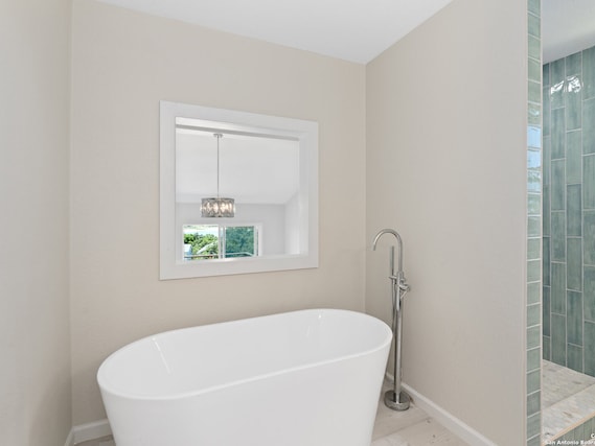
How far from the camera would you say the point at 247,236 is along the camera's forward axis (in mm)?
7010

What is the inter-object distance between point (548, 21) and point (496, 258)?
1.42m

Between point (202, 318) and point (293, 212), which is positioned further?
point (293, 212)

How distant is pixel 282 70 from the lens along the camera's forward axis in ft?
7.64

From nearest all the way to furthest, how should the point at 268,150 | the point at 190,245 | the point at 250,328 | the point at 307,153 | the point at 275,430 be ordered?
the point at 275,430
the point at 250,328
the point at 307,153
the point at 268,150
the point at 190,245

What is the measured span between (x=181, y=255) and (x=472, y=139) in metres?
5.00

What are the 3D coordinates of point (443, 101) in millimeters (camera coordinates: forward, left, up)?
(1902, -883, 731)

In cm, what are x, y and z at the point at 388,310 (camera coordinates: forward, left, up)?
(237, -68, -66)

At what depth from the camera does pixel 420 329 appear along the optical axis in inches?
82.2

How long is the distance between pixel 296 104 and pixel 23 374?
2128mm

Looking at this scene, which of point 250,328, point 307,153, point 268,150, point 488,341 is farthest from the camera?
point 268,150

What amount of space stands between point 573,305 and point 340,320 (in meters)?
1.47

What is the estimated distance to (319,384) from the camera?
140 cm

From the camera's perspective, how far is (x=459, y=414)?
1.81 m

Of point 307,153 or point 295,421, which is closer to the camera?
point 295,421

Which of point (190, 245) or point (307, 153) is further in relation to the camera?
point (190, 245)

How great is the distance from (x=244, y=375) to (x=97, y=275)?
3.47ft

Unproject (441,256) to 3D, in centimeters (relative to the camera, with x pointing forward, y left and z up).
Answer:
(193, -88, -21)

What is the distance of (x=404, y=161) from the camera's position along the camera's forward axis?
2.22m

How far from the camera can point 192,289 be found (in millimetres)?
2074

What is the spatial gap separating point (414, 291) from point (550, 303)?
2.88ft

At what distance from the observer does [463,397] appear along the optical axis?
1.78m

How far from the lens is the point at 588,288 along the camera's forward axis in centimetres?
195
